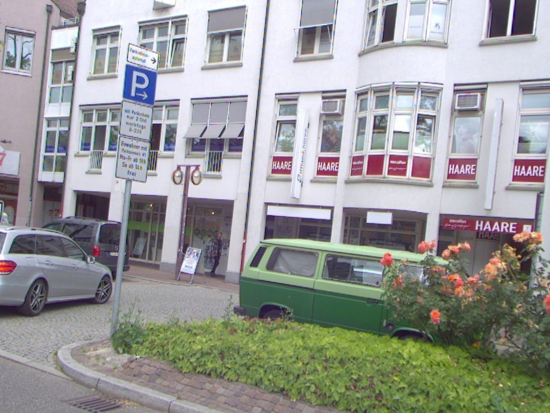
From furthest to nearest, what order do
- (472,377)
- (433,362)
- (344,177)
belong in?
1. (344,177)
2. (433,362)
3. (472,377)

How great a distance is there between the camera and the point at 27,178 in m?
27.4

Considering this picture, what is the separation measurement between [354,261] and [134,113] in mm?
4510

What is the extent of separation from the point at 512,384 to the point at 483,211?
40.0 ft

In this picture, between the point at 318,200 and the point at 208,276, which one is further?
the point at 208,276

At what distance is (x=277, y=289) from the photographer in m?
9.61

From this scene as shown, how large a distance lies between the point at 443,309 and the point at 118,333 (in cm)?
517

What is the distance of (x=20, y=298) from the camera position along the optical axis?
8.43 metres

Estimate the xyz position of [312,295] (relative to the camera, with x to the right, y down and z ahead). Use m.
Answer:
(0.66, 1.51, 9.28)

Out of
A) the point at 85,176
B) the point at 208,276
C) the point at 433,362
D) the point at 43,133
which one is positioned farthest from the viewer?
the point at 43,133

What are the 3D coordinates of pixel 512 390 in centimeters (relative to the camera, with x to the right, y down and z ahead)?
(213, 159, 477)

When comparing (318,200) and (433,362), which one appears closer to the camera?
(433,362)

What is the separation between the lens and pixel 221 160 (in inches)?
818

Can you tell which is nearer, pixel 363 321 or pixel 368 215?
pixel 363 321

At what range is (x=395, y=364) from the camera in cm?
545

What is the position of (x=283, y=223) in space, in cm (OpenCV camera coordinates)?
(34, 68, 2209)

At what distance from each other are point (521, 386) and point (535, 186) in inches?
482

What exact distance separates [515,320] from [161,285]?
13.4 meters

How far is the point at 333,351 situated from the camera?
5.65 metres

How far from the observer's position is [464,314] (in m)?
5.80

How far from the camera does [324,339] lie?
6294 mm

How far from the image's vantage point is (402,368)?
5455 mm

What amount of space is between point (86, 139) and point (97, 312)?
55.7ft
